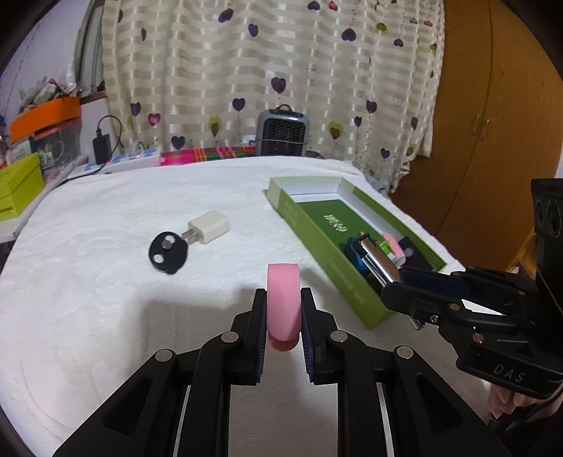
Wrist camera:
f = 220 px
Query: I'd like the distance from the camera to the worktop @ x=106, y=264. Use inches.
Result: 7.2 inches
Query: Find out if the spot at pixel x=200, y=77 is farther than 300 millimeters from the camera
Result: Yes
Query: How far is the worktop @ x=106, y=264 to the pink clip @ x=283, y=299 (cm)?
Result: 21.1 centimeters
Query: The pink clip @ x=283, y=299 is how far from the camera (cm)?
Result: 10.5 centimeters
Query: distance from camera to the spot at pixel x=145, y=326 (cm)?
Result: 14.6 centimeters
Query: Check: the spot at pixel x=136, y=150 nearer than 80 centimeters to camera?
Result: Yes
